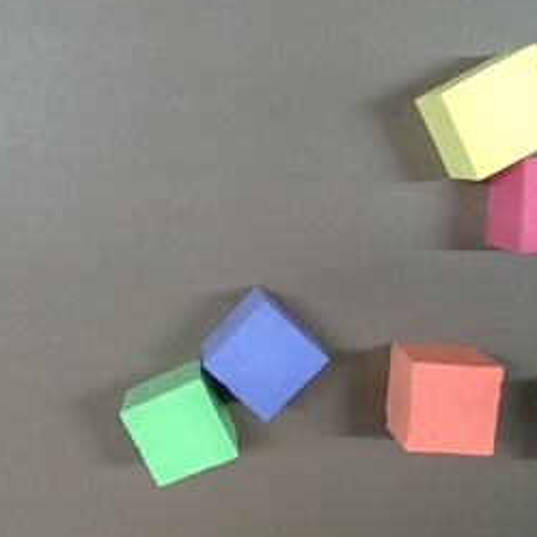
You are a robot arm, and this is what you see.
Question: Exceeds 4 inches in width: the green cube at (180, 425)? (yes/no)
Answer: no

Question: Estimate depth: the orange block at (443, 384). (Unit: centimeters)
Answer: 55 centimeters

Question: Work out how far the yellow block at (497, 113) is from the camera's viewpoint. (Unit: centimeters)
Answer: 51 centimeters

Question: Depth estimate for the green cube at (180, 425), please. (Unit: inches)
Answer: 22 inches

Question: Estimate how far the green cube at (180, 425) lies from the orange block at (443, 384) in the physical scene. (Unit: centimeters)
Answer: 18 centimeters

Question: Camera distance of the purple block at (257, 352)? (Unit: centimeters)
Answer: 55 centimeters

